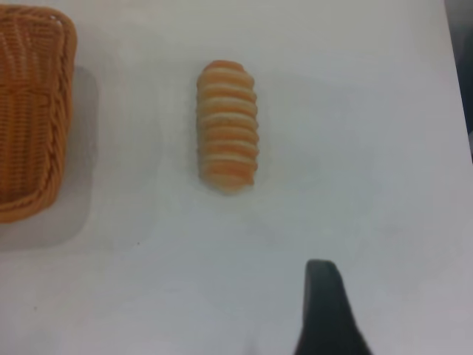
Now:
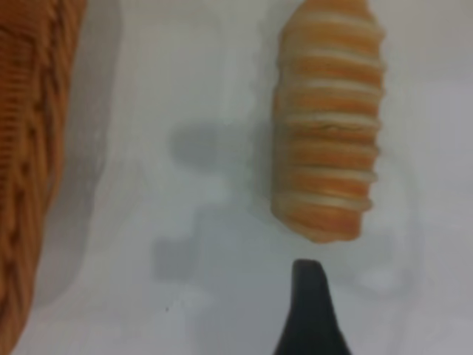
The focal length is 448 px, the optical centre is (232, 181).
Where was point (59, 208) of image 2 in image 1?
[70, 183]
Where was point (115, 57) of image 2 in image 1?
[105, 105]
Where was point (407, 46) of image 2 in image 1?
[275, 91]
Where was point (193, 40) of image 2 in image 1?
[149, 94]
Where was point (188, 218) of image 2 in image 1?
[149, 186]
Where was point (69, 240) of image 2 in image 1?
[75, 201]
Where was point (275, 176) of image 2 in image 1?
[198, 152]
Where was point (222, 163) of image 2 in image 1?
[168, 155]
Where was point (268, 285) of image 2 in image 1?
[203, 224]
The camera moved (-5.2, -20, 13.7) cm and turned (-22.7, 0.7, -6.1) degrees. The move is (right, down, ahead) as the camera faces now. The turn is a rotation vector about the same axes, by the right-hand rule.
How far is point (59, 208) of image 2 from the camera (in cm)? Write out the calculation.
Match in image 1: (70, 183)
Lens distortion: small
Corrected for the turn = (70, 183) rotated by (22.7, -0.7, 6.1) degrees = (60, -24)
Parallax in y = -24 − 208 = -232 px
Pixels from centre = -24 − 181 = -205 px
Depth = (focal length × move down − pixels from centre × move ahead) / parallax = (448 × (-20) − (-205) × 13.7) / (-232) = (-8960 − (-2808.5)) / (-232) = -6151.5 / (-232) = 26.5 cm
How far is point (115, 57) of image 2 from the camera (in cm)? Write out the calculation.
Match in image 1: (105, 105)
Lens distortion: small
Corrected for the turn = (105, 105) rotated by (22.7, -0.7, 6.1) degrees = (97, -120)
Parallax in y = -120 − 57 = -177 px
Pixels from centre = -120 − 181 = -301 px
Depth = (focal length × move down − pixels from centre × move ahead) / parallax = (448 × (-20) − (-301) × 13.7) / (-177) = (-8960 − (-4123.7)) / (-177) = -4836.3 / (-177) = 27.3 cm
